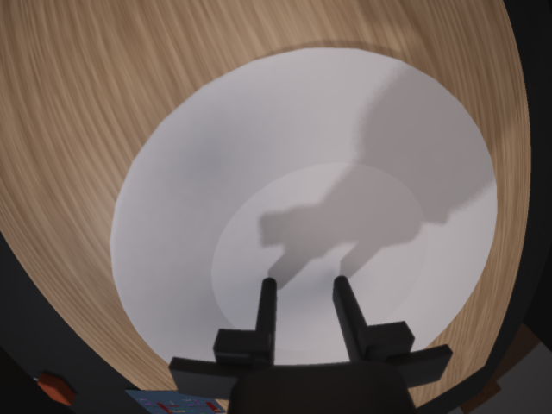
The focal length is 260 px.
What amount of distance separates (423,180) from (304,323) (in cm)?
10.6

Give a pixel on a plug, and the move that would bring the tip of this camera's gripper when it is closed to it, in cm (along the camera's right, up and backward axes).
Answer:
[56,388], offset (-24.6, -14.9, -2.8)

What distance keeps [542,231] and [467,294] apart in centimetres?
15.2

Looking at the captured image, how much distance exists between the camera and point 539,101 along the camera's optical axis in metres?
0.115

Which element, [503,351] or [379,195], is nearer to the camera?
[379,195]

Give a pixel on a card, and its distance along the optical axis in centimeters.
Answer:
[174, 402], 17.9 centimeters

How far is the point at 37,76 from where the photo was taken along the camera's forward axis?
79 mm

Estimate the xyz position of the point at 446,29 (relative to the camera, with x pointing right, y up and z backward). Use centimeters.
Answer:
(9.1, 9.5, -9.4)

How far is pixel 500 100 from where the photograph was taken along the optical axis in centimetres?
11.1

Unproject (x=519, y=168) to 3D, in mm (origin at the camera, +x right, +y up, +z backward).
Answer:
(182, 29, -131)

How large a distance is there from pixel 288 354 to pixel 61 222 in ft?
0.536

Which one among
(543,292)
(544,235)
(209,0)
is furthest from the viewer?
(543,292)

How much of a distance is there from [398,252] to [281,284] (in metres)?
0.068

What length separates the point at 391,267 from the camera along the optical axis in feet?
0.452

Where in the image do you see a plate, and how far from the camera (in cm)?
[304, 206], 11.7 cm

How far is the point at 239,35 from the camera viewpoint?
9.0cm

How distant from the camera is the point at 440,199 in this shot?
121 mm

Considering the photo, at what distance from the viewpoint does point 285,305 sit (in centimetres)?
13.8

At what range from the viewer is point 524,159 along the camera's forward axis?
0.129 m

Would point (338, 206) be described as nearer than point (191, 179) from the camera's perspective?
No
